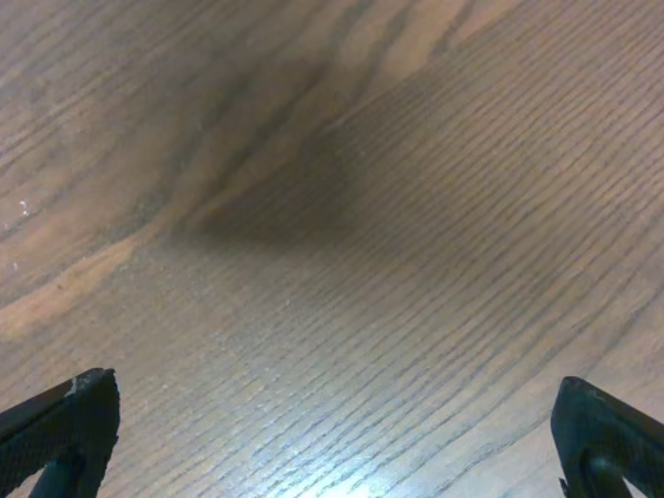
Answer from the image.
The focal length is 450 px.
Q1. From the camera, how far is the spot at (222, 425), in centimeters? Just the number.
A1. 20.2

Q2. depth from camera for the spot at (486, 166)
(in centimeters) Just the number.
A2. 21.3

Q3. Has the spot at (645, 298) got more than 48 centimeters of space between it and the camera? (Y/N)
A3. N

